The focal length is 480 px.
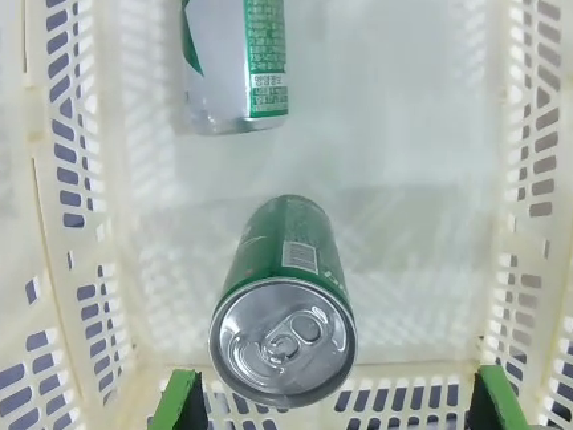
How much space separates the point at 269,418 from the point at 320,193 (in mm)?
135

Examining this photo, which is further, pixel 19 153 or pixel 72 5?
pixel 72 5

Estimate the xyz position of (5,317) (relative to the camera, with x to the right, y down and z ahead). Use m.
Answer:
(-0.107, 0.038, 0.159)

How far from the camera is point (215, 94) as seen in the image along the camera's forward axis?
21.7 centimetres

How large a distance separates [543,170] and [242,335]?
0.164 m

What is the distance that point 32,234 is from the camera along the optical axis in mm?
183

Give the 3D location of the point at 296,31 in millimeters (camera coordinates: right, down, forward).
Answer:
(5, -102, 254)

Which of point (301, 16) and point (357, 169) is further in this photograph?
point (357, 169)

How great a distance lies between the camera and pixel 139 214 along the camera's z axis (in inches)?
11.14

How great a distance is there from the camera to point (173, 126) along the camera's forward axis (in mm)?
270

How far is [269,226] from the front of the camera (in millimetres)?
211

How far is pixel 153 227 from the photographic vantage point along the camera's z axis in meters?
0.285

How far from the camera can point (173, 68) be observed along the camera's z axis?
10.25 inches

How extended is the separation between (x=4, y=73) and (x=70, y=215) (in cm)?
8.3

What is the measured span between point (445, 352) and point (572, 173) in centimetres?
16.3

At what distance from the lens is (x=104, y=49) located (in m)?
0.253

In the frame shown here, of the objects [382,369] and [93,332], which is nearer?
[93,332]
